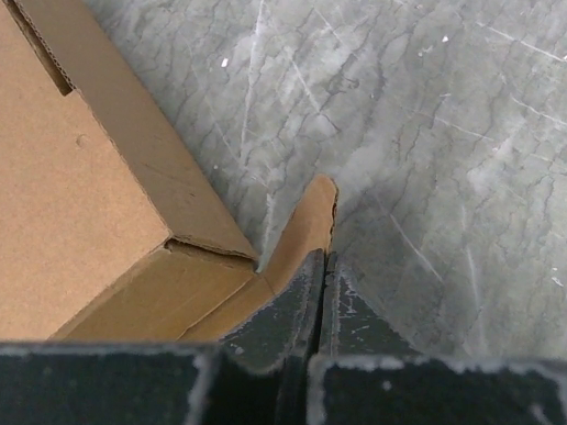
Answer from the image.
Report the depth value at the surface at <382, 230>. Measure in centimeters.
17.7 centimeters from the camera.
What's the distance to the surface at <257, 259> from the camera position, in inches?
I'd estimate 7.4 inches.
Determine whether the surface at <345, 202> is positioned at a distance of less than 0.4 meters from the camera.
yes
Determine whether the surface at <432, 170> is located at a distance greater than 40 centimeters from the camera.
no
